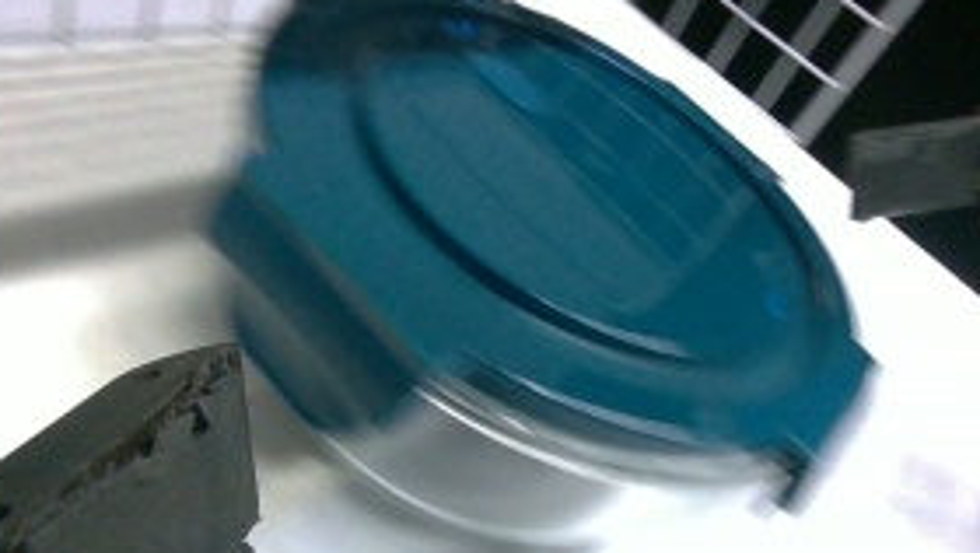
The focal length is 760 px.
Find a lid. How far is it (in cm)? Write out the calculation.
Pixel: (551, 232)
Edges: (263, 116), (847, 331)
Apparent span = √((847 - 263)² + (331 - 116)²) = 622 px
True span ≈ 14.0 cm
Distance from the camera = focal length · true span / apparent span = 760 · 14.0 / 622 = 17.1 cm
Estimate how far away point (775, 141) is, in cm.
47.9
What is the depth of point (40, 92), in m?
0.206
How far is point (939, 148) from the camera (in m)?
0.206
